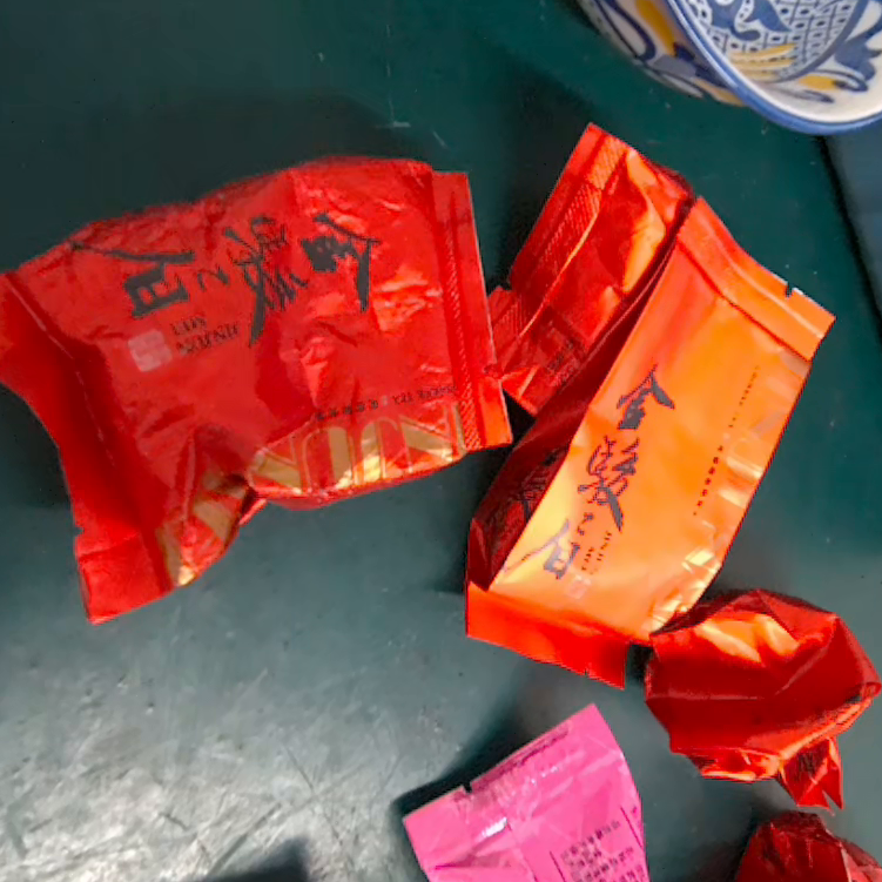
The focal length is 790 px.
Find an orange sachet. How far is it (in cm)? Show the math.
Pixel: (613, 510)
Edge pixels: (513, 649), (784, 281)
Apparent span = sqrt((784 - 513)^2 + (649 - 281)^2) = 457 px
Physical span: about 9.9 cm
Depth = focal length * physical span / apparent span = 790 * 9.9 / 457 = 17.1 cm
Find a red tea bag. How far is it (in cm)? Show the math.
Pixel: (244, 348)
Edge pixels: (55, 442), (477, 254)
Apparent span = sqrt((477 - 55)^2 + (442 - 254)^2) = 462 px
Physical span: about 8.2 cm
Depth = focal length * physical span / apparent span = 790 * 8.2 / 462 = 14.0 cm
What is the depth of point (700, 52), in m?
0.139
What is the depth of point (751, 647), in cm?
20.1
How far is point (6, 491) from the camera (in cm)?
13.6
